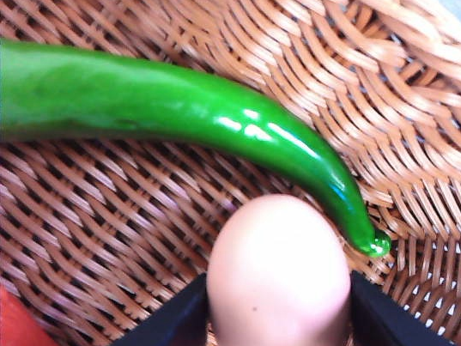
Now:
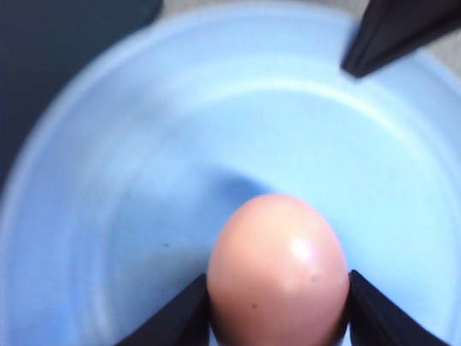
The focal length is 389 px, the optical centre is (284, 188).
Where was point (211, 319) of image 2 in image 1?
on the gripper
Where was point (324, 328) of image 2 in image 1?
moved
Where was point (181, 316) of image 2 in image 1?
on the gripper
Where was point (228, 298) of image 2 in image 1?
moved
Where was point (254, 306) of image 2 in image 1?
moved
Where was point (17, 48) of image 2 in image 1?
out of view
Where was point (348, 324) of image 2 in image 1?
on the gripper
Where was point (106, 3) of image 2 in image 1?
out of view
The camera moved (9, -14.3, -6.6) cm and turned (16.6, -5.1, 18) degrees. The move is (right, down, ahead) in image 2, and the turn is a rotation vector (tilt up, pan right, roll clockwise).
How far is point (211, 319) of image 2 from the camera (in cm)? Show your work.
Same point in image 1: it moves with the camera, so can't triangulate
Estimated depth ≈ 10.9 cm
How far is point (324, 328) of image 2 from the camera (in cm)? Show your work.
Same point in image 1: it moved, so can't triangulate
Estimated depth ≈ 9.9 cm
